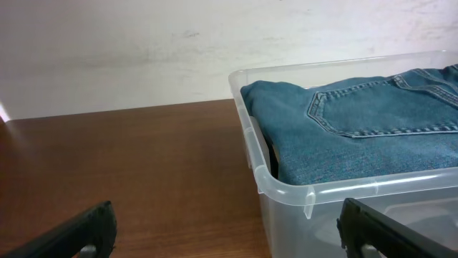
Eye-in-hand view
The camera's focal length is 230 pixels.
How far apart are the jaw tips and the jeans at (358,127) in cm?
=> 21.0 centimeters
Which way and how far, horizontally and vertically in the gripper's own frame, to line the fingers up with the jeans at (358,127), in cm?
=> right 13.9 centimeters and down 3.5 centimeters
